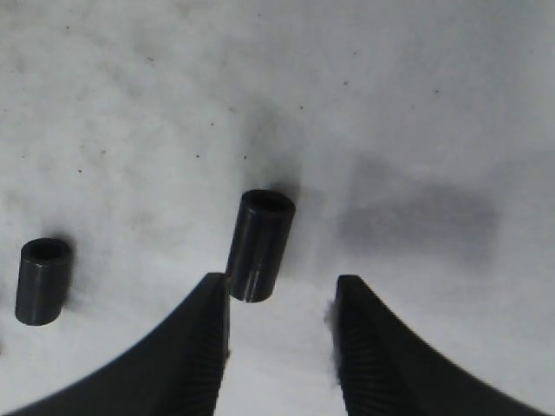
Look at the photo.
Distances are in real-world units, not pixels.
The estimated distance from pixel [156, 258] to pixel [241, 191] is 0.049 m.
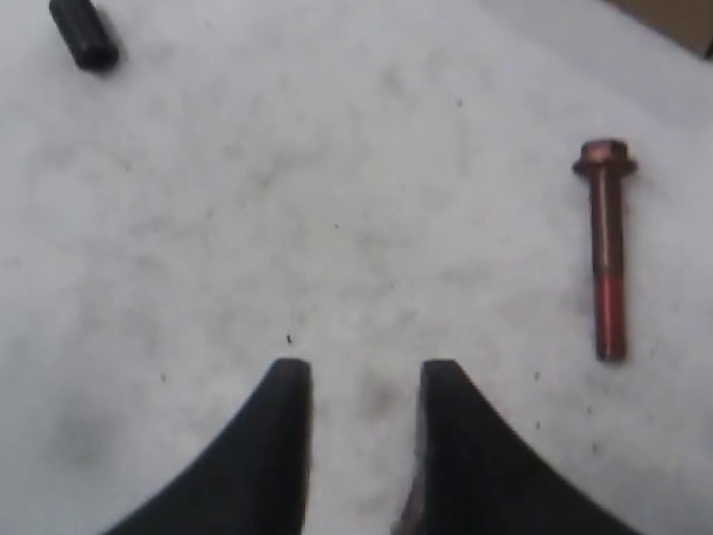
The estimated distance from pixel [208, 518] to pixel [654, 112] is 0.220 m.
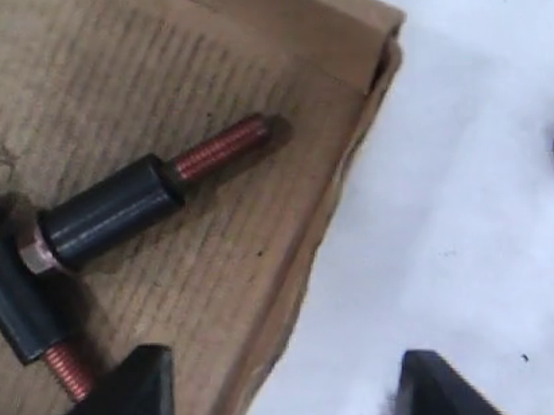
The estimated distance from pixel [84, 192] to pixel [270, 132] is 0.055 m.
